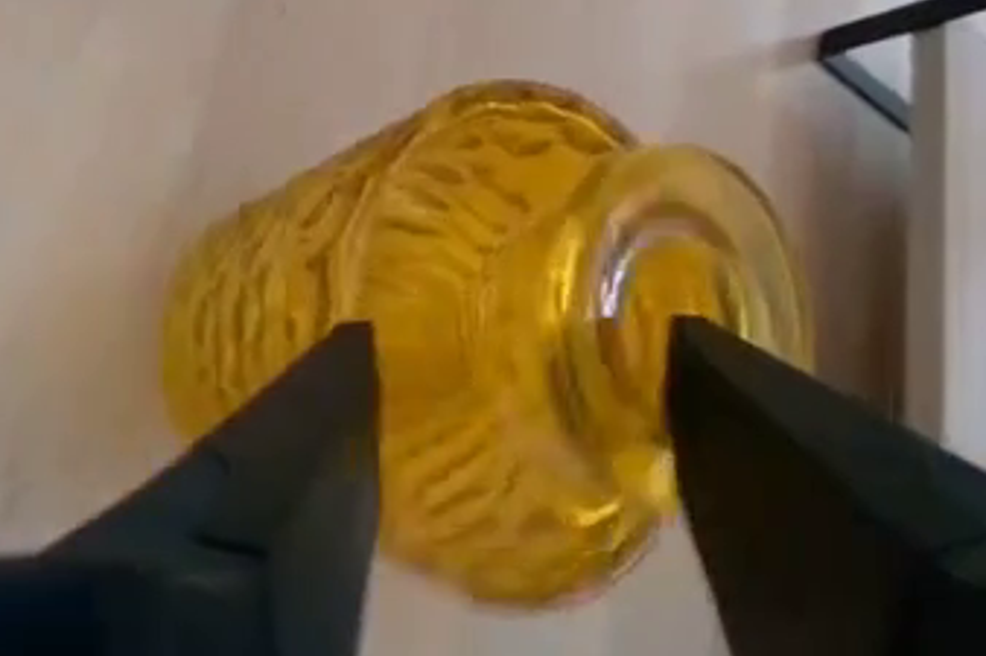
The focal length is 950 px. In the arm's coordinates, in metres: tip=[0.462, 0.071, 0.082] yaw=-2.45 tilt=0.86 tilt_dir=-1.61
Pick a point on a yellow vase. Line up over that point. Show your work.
Yellow vase: pixel (520, 237)
Going straight down, the gripper lands at: (515, 378)
Error right in the image: about -0.001 m
Error up in the image: about 0.016 m
Image right, in the arm's axes = (cos(yaw), sin(yaw)) = (cos(-2.45), sin(-2.45)) = (-0.770, -0.638)
Image up, in the arm's axes = (-sin(yaw), cos(yaw)) = (0.638, -0.770)
Move = error right * image right + error up * image up = -0.001 * (-0.770, -0.638) + 0.016 * (0.638, -0.770) = (0.011, -0.012) m
New position = tip + move = (0.462, 0.071) + (0.011, -0.012) = (0.473, 0.059) m
Length of the move = sqrt(0.011^2 + (-0.012)^2) = 0.016 m
Lined up before the move (within 0.02 m)? 0.016 < 0.02, so yes
